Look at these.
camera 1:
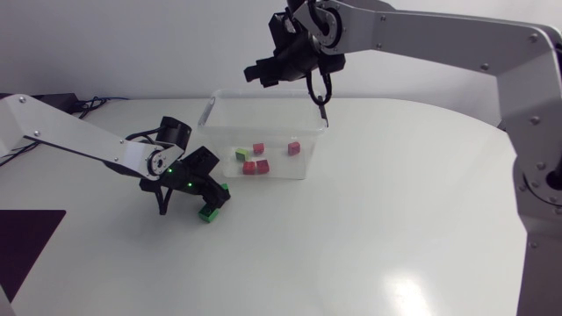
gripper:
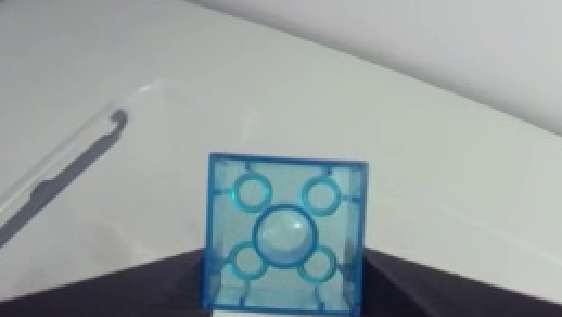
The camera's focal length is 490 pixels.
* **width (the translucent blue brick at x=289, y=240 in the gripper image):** 3.1 centimetres
